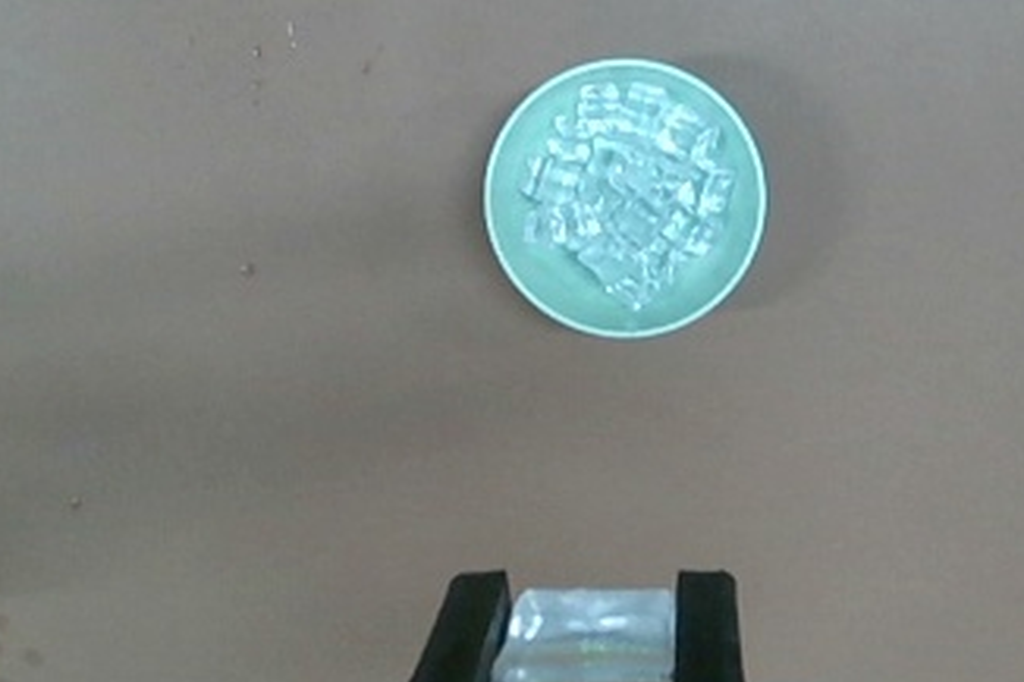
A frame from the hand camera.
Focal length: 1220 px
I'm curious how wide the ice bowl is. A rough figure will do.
Approximately 14 cm.

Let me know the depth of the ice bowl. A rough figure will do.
Approximately 60 cm.

